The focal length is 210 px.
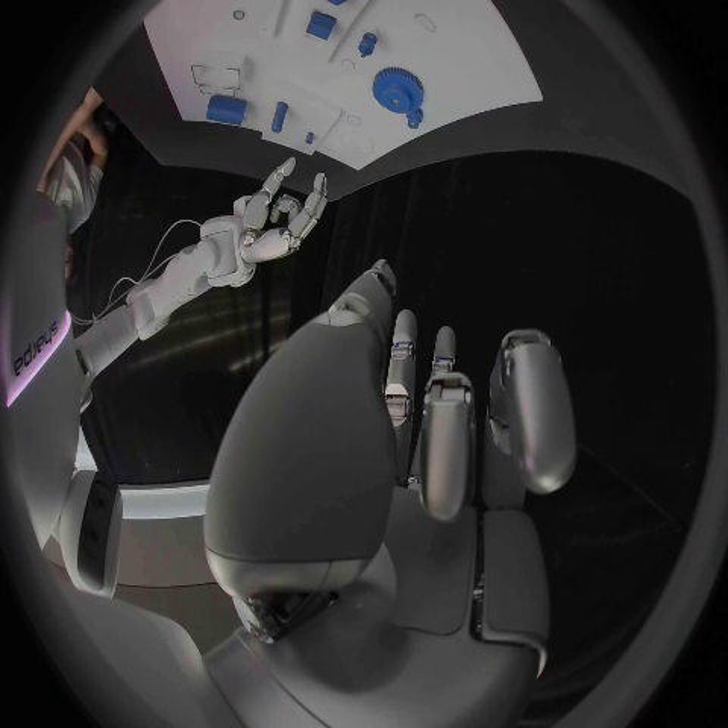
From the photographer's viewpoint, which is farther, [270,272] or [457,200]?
[270,272]

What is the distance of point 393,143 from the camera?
0.858 feet

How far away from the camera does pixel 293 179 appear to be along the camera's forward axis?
1.596 feet

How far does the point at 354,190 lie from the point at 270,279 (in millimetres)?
668

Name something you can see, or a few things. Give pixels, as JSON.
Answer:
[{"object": "board", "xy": [457, 47]}]

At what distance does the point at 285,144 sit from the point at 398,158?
21.6 centimetres

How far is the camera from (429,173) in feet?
1.06

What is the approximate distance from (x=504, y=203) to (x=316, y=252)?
100.9cm

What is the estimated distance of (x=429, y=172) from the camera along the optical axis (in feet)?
1.05

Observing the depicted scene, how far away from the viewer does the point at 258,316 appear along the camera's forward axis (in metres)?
1.00

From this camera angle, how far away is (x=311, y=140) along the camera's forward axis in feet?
0.85

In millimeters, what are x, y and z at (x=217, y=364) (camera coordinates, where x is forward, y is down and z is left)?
(938, -5, 800)

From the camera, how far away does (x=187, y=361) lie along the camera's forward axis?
83.0 centimetres

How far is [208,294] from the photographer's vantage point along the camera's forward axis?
80.8 cm

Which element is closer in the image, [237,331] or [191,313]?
[191,313]

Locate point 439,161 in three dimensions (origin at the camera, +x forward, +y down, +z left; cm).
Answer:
(28.2, -29.4, -13.3)

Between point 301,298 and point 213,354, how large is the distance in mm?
549

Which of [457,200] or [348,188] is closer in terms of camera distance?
[457,200]
